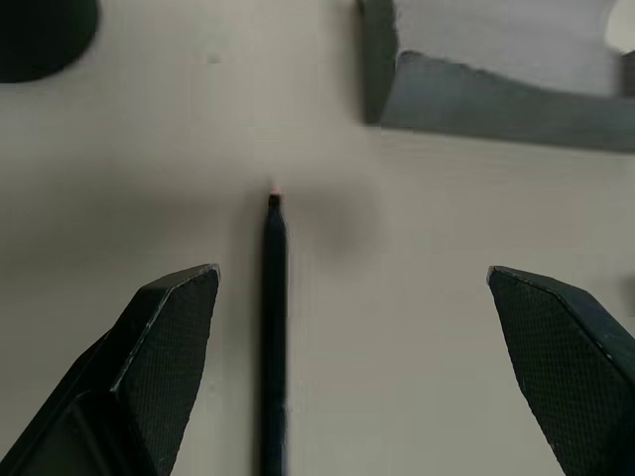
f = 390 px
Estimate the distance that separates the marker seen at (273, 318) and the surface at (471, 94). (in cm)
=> 11.7 cm.
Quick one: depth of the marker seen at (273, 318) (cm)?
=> 13.7 cm.
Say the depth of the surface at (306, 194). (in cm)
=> 15.4 cm.
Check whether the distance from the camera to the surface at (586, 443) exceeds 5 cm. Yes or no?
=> Yes.
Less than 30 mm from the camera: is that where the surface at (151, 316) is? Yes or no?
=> No.
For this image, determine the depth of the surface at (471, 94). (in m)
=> 0.155 m.
